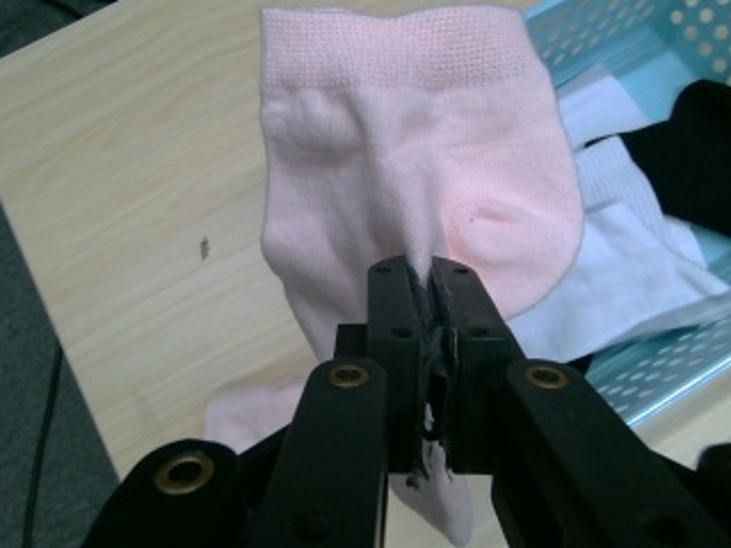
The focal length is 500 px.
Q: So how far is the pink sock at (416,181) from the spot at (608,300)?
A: ~22.3 cm
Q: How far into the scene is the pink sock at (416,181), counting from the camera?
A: ~11.9 cm
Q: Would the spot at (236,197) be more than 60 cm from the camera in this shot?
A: no
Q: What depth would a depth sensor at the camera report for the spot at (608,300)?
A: ~29.3 cm
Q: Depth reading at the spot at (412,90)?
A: ~12.1 cm
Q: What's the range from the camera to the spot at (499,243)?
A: ~13.5 cm
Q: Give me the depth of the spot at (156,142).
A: ~36.0 cm
